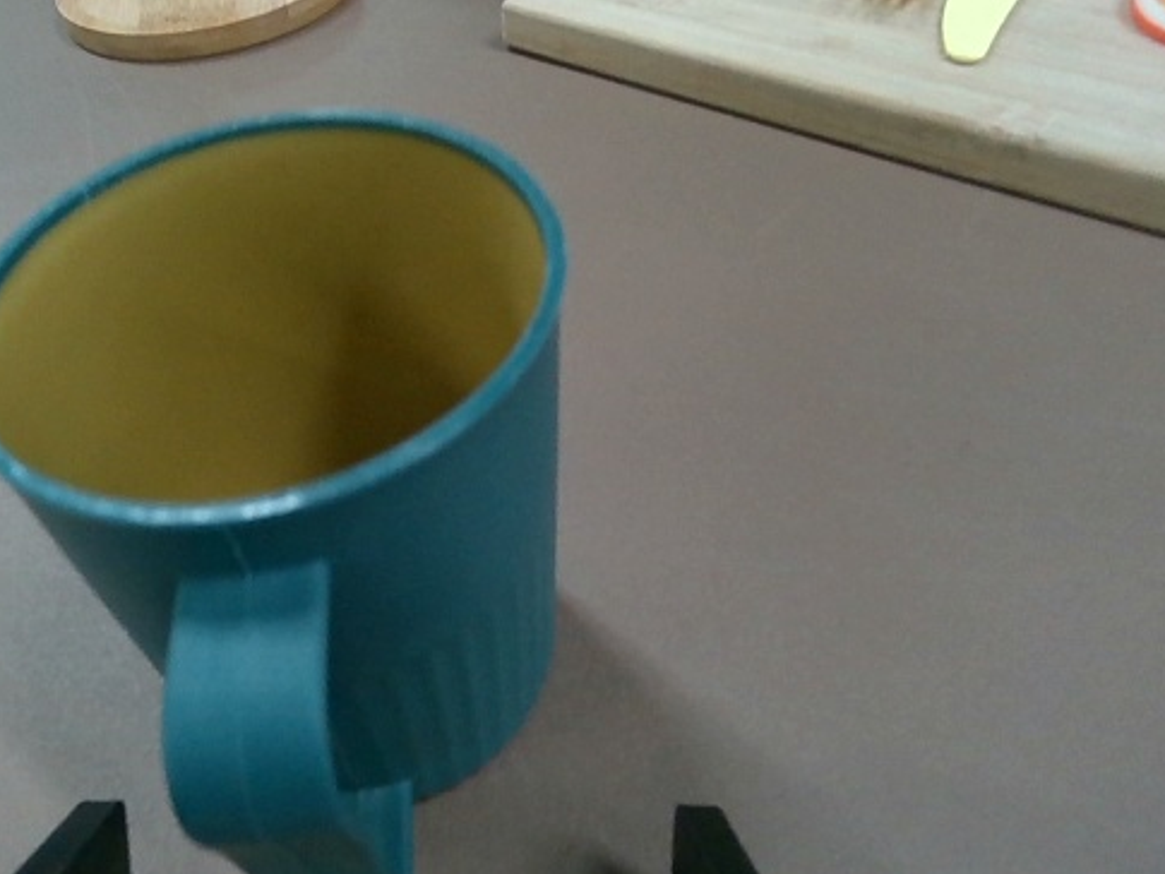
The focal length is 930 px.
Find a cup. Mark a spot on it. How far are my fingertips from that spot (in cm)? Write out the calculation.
Where the fingertips would meet: pixel (400, 859), depth: about 16.4 cm
Cup: pixel (255, 366), depth: about 17.1 cm
Ahead = object depth - fingertip depth = 17.1 - 16.4 = 0.7 cm
Right of the fingertips: about -2.7 cm
Down from the fingertips: about -8.8 cm
Total distance = sqrt(ahead^2 + right^2 + down^2) = sqrt(0.7^2 + (-2.7)^2 + (-8.8)^2) = 9.2 cm
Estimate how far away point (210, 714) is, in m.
0.099
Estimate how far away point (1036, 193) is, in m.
0.270
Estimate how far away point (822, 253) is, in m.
0.265
